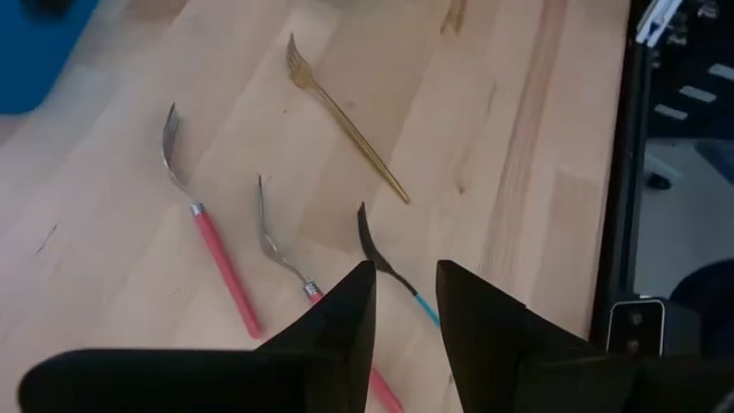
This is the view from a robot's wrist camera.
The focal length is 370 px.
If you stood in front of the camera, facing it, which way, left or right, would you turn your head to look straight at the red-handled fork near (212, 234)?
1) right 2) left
1)

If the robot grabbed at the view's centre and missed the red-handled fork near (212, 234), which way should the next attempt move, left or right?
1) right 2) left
2)

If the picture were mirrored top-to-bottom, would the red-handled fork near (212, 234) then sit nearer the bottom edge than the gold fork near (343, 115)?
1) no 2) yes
1)

